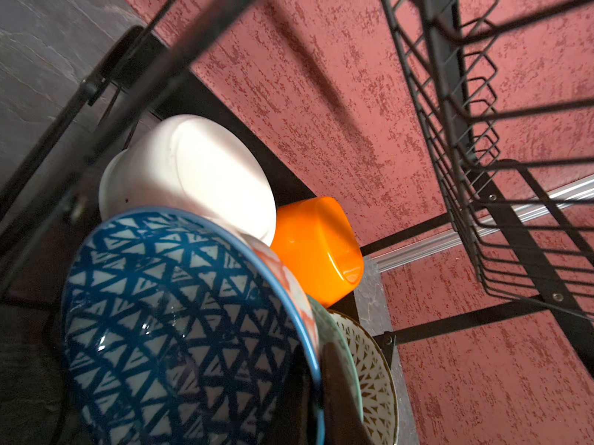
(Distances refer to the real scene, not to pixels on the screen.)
> Tell me the distance between the spot at (186, 377) and the spot at (325, 224).
I'd say 13.6 centimeters.
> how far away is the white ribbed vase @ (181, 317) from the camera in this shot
No white ribbed vase in view, so I can't say.
> The spot at (397, 109) and the blue bowl @ (173, 320): distance?
Roughly 39.7 centimeters.
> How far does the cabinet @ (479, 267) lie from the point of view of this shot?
There isn't a cabinet in this view.
